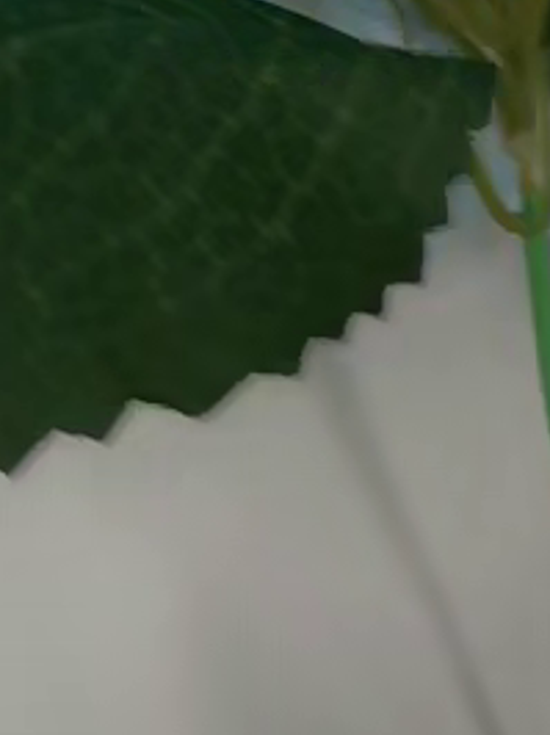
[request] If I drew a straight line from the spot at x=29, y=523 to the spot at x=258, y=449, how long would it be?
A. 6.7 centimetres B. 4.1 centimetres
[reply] B. 4.1 centimetres
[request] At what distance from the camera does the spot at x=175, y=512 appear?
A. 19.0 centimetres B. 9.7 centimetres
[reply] A. 19.0 centimetres
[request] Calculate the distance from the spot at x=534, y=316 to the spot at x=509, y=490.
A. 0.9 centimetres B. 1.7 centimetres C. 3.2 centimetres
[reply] C. 3.2 centimetres
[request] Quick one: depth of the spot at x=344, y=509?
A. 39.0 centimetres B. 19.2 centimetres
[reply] B. 19.2 centimetres
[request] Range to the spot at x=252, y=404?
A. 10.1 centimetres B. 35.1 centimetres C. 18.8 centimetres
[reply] C. 18.8 centimetres
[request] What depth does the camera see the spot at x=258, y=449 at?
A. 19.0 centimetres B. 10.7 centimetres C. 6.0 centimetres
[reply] A. 19.0 centimetres
